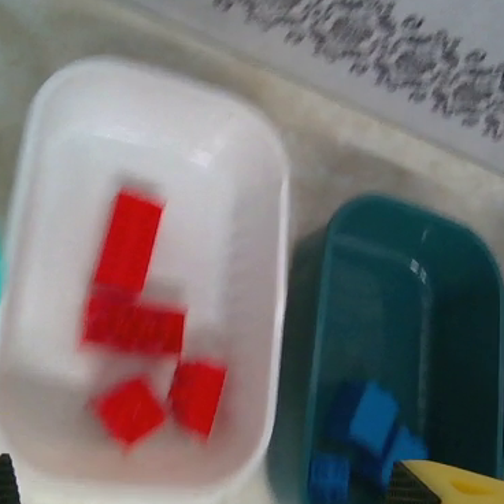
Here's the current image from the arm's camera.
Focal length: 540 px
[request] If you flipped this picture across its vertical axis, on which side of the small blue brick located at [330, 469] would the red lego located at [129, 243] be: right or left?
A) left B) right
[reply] B
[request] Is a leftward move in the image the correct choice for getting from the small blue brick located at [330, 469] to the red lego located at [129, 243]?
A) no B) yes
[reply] B
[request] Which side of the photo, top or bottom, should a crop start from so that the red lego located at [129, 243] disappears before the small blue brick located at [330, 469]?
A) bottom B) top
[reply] B
